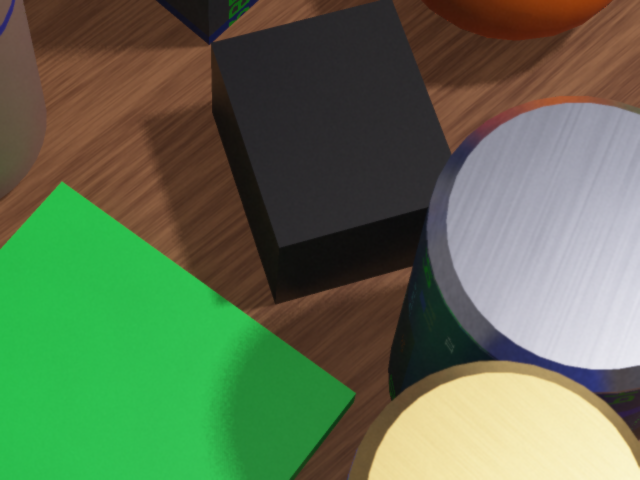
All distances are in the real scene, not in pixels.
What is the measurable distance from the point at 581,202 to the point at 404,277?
11.7cm

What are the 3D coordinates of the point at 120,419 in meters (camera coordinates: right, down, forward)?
(-0.055, 0.050, 0.461)

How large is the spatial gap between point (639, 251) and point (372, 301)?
12.5 cm

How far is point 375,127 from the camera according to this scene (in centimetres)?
46.2

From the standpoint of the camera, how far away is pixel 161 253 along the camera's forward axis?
481mm

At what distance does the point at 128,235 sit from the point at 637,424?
16.1 cm

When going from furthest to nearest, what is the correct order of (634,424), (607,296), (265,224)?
1. (265,224)
2. (634,424)
3. (607,296)

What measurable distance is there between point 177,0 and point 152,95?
0.099ft

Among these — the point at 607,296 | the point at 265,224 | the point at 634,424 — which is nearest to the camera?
the point at 607,296

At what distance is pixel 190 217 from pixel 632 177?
0.16 meters

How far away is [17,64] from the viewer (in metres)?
0.44

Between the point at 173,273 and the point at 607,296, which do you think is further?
the point at 173,273

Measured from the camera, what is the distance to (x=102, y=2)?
0.52 metres

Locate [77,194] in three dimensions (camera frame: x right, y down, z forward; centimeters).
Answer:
(-7.1, -1.3, 48.7)

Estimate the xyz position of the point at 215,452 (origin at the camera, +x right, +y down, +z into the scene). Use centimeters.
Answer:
(-2.9, 5.8, 45.8)

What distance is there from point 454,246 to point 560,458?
0.187ft

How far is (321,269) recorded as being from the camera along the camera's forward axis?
1.545 ft

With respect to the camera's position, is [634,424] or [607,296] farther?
[634,424]

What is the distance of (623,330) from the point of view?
0.37 meters

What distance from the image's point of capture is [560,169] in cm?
38.4

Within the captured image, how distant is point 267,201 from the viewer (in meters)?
0.45

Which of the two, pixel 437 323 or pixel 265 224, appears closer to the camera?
pixel 437 323

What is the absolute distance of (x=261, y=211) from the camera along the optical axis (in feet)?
1.51
